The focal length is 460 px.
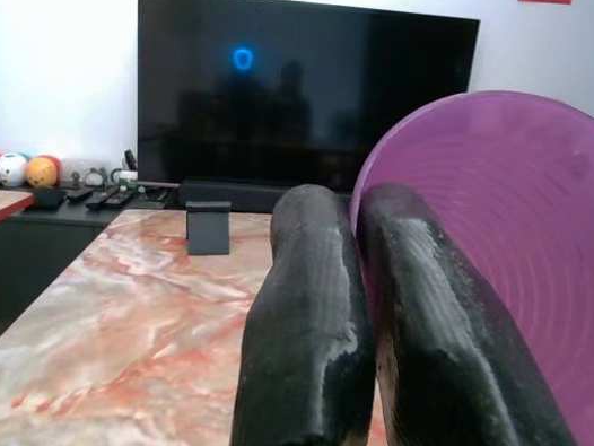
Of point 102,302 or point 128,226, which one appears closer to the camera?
point 102,302

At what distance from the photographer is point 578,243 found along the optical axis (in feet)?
0.402

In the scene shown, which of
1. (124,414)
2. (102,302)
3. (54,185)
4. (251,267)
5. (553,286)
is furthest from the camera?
(54,185)

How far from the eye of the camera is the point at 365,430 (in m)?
0.067

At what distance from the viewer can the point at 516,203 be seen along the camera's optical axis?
5.03 inches

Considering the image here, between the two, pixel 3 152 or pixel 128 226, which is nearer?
pixel 128 226

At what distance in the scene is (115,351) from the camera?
17.65 inches

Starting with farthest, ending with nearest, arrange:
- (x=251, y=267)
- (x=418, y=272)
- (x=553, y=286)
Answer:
(x=251, y=267) > (x=553, y=286) > (x=418, y=272)

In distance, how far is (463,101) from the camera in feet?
0.347

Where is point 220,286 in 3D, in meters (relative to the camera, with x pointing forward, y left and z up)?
(0.609, 0.103, -0.086)

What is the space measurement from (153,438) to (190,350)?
0.119 metres

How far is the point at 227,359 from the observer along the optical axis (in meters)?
0.453

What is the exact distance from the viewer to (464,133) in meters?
0.116

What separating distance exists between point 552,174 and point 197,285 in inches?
21.01

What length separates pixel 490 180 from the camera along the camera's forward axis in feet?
0.411

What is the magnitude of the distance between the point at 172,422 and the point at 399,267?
1.165 ft

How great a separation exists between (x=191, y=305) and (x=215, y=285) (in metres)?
0.063

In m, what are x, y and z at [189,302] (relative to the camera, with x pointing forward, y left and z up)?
(0.557, 0.134, -0.098)

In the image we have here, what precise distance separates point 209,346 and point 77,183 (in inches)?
53.02

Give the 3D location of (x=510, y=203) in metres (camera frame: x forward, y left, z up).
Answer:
(0.128, -0.060, 0.005)

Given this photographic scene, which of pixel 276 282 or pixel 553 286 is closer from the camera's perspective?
pixel 276 282

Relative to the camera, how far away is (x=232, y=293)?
1.935 feet
